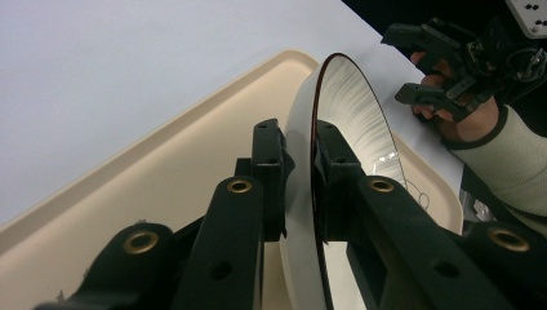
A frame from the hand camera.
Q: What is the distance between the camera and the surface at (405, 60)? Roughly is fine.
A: 467 millimeters
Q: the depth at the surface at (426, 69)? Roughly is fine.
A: 342 millimeters
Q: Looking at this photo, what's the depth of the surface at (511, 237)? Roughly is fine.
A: 62 millimeters
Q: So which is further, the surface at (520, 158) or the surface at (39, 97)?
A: The surface at (520, 158)
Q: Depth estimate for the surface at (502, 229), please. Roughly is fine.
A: 63 millimeters
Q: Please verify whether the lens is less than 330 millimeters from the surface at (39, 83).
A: Yes
